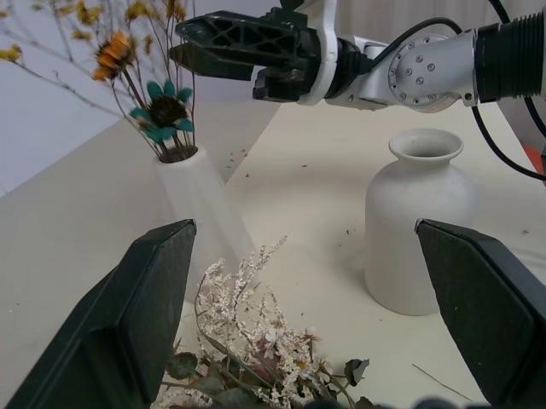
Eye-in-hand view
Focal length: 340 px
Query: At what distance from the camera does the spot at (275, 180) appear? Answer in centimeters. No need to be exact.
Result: 46
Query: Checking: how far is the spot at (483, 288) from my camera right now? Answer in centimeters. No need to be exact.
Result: 7
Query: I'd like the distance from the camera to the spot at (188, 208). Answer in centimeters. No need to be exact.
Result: 26
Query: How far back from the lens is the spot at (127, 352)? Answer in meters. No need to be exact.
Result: 0.06
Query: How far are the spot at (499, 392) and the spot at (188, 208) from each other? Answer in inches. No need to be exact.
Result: 9
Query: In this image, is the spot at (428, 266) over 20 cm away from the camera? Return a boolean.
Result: false
